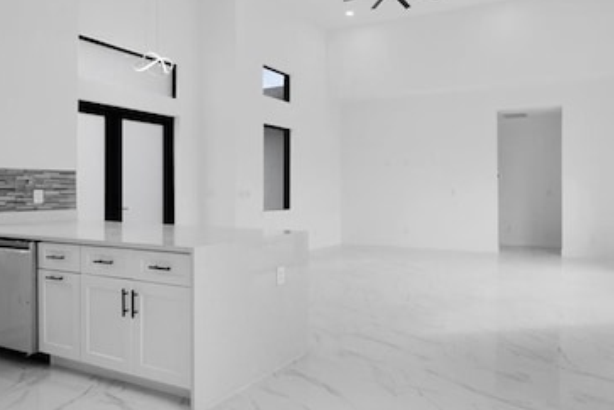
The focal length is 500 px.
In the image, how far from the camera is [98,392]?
2964 millimetres

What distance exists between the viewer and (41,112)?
4.55 m

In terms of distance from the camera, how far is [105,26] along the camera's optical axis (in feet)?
19.7

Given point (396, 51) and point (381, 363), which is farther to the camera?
point (396, 51)

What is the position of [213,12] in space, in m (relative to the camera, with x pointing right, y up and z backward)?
(-1.23, 2.66, -7.10)

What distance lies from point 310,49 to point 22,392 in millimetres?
6935

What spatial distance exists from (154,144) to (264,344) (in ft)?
14.7

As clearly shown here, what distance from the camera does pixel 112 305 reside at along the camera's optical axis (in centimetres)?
299

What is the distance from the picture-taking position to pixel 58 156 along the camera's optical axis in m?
4.70

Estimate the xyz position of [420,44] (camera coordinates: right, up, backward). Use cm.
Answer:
(195, 271, -820)

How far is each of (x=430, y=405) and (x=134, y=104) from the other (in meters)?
5.19

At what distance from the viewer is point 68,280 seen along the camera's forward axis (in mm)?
3225

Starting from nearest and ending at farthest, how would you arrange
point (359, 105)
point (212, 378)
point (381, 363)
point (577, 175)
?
1. point (212, 378)
2. point (381, 363)
3. point (577, 175)
4. point (359, 105)

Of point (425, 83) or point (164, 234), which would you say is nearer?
point (164, 234)

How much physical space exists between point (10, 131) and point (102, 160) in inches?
72.6

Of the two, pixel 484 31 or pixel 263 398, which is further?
pixel 484 31

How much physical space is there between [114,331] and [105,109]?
12.7 feet

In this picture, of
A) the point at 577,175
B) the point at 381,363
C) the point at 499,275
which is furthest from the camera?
the point at 577,175

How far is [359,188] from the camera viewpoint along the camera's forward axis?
9.33m

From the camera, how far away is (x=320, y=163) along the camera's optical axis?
9016 millimetres

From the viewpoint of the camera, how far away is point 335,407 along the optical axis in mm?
2593

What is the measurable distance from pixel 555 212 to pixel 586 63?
304cm

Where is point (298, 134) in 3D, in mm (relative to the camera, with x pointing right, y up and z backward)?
(-90, 1186, -8469)
